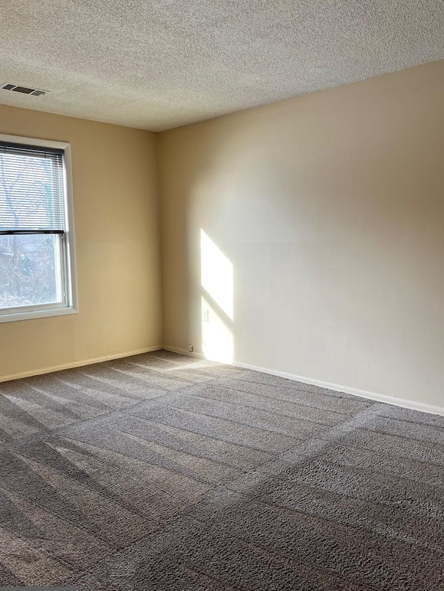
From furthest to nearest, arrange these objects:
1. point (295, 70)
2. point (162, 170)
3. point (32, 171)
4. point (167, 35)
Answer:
point (162, 170), point (32, 171), point (295, 70), point (167, 35)

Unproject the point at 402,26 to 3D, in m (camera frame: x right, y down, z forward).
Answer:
(1.03, -1.53, 2.91)

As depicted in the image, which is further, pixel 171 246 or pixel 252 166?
pixel 171 246

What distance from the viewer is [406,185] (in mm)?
3730

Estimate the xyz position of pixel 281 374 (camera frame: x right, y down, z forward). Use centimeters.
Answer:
(55, 73, 470)

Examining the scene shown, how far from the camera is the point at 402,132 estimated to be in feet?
12.2

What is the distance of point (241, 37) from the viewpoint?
3.00 metres

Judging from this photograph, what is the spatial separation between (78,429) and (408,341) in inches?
97.0

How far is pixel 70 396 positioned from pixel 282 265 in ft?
7.06

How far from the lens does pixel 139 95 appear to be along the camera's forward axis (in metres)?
4.19

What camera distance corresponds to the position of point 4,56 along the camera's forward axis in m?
3.25

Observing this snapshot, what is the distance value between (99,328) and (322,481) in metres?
3.18

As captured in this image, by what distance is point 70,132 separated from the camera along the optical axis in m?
4.89

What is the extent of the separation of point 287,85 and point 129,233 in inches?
92.1

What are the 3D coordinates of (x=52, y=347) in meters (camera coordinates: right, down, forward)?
(-1.64, 0.51, 4.91)

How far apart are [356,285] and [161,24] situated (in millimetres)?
2370

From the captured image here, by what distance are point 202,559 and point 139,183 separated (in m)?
4.23

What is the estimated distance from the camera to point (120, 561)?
6.76 ft

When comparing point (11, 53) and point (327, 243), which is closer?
point (11, 53)

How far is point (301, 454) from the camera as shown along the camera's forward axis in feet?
10.1

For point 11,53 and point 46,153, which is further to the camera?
point 46,153

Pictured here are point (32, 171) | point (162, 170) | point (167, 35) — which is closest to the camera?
point (167, 35)

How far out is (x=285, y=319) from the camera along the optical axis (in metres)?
4.63
